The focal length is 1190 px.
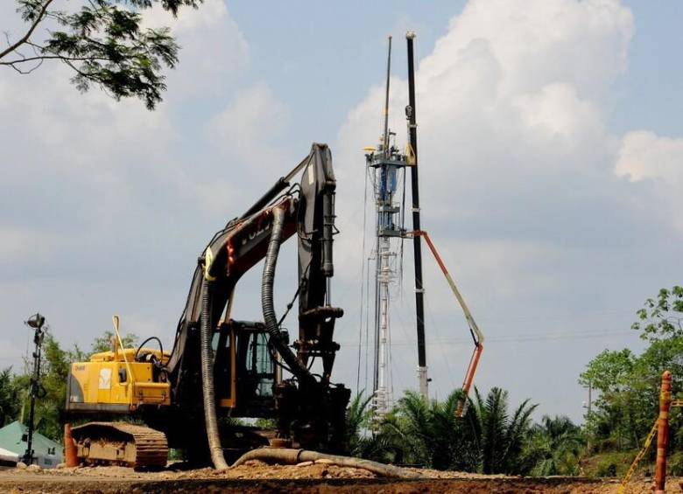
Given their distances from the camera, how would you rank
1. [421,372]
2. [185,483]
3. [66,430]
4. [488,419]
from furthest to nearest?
[421,372] > [488,419] > [66,430] > [185,483]

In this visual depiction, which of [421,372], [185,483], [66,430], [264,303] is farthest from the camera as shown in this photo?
[421,372]

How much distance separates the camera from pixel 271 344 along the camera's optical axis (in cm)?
2262

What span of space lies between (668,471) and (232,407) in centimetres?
2173

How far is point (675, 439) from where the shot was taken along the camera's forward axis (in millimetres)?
44281

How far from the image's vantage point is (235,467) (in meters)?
22.1

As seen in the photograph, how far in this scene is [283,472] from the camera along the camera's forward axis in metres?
20.0

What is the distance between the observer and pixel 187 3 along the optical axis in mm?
21203

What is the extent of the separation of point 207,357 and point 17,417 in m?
43.5

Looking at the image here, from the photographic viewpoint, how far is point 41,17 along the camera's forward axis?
20688 mm

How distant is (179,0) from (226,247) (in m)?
5.70

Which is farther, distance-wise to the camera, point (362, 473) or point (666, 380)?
point (362, 473)

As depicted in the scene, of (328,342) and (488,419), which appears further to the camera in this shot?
(488,419)

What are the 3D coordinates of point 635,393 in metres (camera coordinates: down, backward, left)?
(7.15, -58.06, -14.28)

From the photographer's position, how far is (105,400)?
87.2 feet

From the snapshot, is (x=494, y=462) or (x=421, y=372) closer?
(x=494, y=462)

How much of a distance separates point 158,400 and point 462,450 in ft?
42.9

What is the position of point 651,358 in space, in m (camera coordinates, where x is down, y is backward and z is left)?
(5.12, -55.03, -14.30)

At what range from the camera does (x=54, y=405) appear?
5566 centimetres

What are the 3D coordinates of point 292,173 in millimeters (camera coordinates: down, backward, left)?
(-1496, -24297, 1006)

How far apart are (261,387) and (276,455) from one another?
4.24 meters

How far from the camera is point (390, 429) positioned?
39125 mm

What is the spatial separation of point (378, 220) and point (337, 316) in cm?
3449
